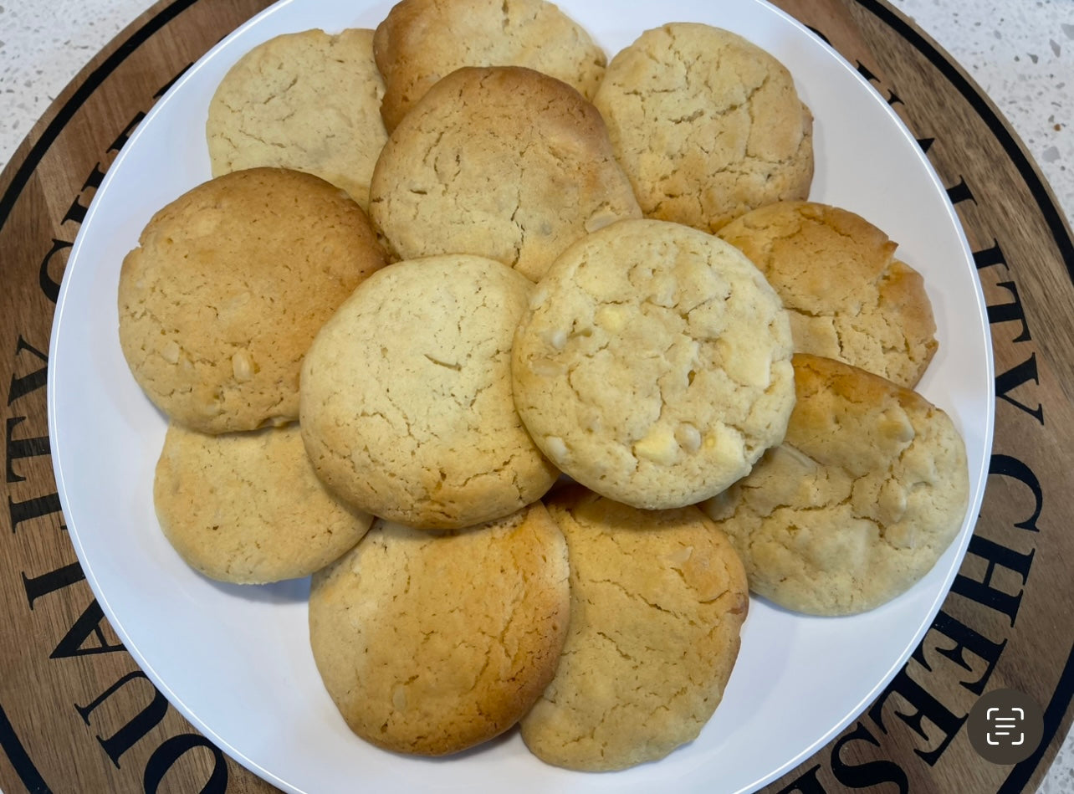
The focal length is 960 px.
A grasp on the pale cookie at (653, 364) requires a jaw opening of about 0.078 m.
